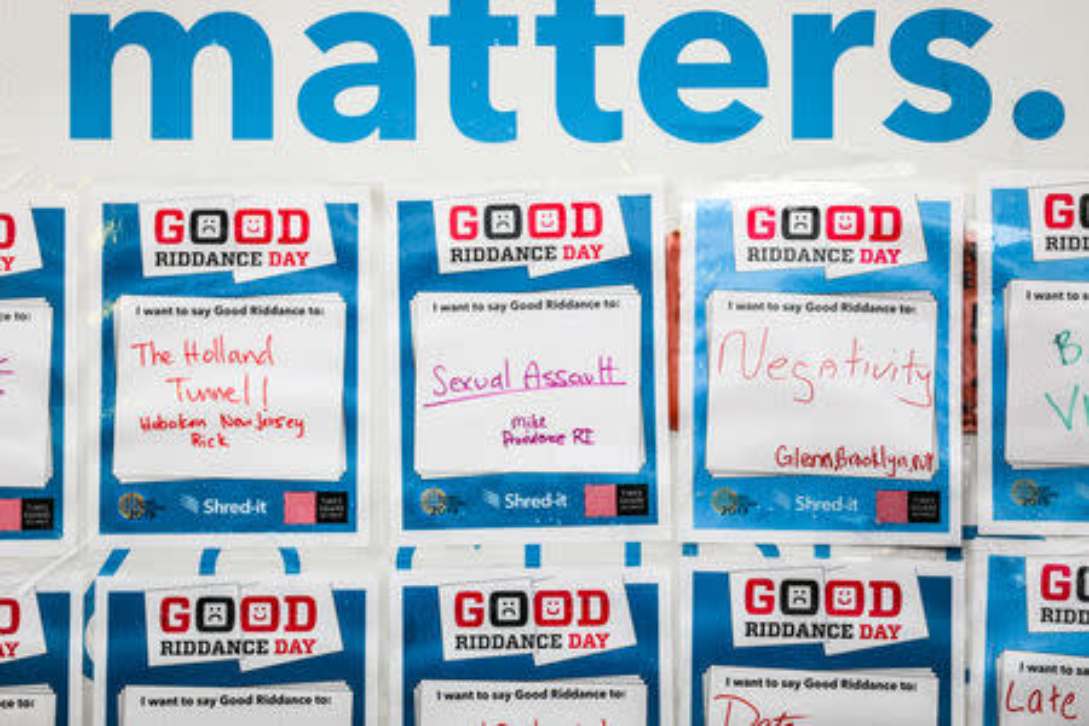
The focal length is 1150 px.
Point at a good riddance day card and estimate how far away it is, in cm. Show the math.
Location: (821, 366)
Endpoints: (821, 187), (821, 540)
Apparent size = 540 - 187 = 353 px
Physical size ≈ 27.5 cm
Distance = focal length * physical size / apparent size = 1150 * 27.5 / 353 = 89.6 cm
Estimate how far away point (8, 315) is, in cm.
88.7
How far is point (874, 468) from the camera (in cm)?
89.3
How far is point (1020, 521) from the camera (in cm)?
89.4
